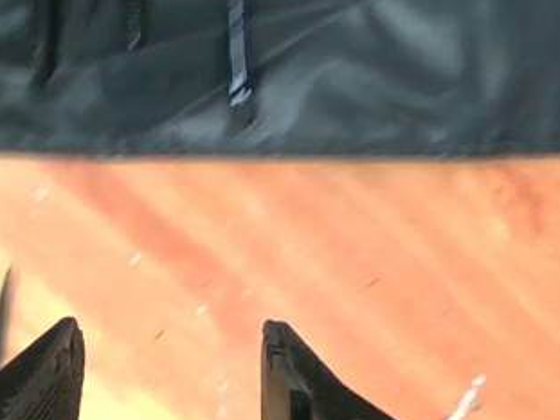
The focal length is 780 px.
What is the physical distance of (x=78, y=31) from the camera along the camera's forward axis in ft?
0.829

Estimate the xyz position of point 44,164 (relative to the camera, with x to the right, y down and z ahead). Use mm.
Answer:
(-81, -15, 261)

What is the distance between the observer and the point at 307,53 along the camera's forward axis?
10.29 inches

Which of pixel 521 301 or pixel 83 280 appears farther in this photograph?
pixel 521 301

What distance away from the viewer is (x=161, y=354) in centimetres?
27.5

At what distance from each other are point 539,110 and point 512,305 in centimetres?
7.1

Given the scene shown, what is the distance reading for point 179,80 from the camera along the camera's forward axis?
25.9cm

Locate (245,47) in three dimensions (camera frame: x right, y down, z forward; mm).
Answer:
(-12, -54, 259)

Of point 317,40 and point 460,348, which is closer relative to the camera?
point 317,40

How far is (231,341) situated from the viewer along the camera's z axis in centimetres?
27.8

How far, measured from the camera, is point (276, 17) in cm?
26.0

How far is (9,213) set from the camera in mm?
261

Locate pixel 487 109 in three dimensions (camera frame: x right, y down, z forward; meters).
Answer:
(0.069, -0.034, 0.270)

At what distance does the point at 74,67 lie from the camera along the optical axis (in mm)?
254

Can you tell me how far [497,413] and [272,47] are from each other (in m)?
0.159

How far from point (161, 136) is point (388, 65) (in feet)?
0.260

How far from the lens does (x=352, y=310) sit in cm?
28.3

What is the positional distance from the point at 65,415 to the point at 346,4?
18.4cm

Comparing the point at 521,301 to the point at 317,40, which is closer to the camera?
the point at 317,40

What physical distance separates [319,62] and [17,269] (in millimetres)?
126

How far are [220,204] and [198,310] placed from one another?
0.039 m
